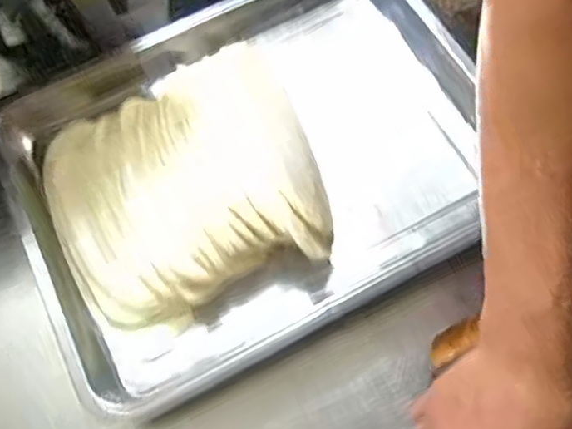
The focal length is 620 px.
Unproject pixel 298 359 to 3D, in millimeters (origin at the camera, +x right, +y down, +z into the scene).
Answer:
(11, 131, 556)

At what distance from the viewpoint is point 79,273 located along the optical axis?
0.53 m

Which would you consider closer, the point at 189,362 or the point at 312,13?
the point at 189,362

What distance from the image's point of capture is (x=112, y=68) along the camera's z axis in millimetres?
616

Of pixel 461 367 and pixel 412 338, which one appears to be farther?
pixel 412 338

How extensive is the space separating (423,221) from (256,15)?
0.917 feet

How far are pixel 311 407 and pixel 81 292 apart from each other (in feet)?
0.72

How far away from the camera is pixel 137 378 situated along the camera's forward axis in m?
0.52

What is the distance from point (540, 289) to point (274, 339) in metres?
0.22

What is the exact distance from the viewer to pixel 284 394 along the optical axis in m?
0.54

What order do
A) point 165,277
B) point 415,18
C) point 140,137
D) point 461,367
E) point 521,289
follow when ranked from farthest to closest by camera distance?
point 415,18 → point 140,137 → point 165,277 → point 461,367 → point 521,289

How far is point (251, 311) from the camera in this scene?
55.4cm

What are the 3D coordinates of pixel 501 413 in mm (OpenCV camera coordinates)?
(128, 118, 366)

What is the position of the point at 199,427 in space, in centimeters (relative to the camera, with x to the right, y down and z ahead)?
(-7.5, 18.6, 53.8)

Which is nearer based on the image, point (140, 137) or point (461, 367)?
point (461, 367)

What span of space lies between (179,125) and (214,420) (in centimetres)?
26.7

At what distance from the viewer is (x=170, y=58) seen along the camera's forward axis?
0.63 meters

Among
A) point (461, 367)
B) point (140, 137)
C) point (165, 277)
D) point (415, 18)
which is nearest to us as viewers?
point (461, 367)

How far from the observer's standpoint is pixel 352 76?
0.64m

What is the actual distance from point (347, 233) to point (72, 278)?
245 mm

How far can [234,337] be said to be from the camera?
1.789 feet

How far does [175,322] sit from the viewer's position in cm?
53.7
